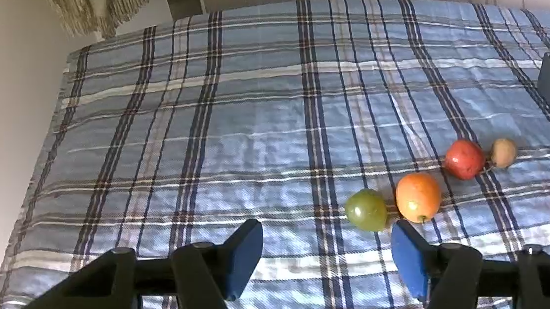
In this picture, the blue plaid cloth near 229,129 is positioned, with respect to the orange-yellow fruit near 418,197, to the left.
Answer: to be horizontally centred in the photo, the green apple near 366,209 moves left.
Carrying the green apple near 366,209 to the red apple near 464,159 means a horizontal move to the right in the frame.
